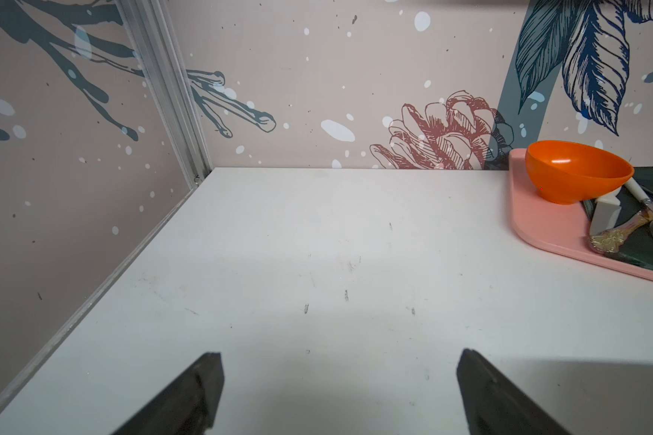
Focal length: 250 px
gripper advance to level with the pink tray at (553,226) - 22 centimeters
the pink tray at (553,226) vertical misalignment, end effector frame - Down 6 centimeters
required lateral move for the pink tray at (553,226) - Right
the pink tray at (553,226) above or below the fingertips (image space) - Above
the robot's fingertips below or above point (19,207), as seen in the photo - Below
